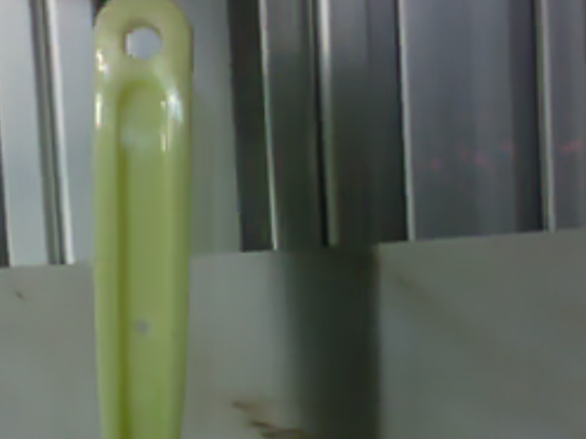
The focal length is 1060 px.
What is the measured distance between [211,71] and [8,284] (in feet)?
0.285

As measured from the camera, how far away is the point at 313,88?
1.040 ft

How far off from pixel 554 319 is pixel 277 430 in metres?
0.086

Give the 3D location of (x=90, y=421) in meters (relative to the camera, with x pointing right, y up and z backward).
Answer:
(-0.060, -0.060, -0.311)

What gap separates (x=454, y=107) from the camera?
0.320 metres

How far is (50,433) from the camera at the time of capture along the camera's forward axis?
0.310m

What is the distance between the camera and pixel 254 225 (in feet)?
1.036

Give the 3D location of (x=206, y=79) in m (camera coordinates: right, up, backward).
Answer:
(-0.025, 0.041, -0.315)

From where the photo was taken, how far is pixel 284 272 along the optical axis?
315 millimetres

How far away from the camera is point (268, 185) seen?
0.316 metres

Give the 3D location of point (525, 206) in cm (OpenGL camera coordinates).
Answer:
(6.7, 0.3, -32.1)

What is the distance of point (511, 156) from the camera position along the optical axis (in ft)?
1.052

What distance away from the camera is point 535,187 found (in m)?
0.321

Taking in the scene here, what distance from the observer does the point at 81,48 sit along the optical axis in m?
0.312

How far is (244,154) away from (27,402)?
98 mm

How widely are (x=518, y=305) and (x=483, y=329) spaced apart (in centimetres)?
1.2

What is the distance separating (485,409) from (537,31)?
4.32 inches
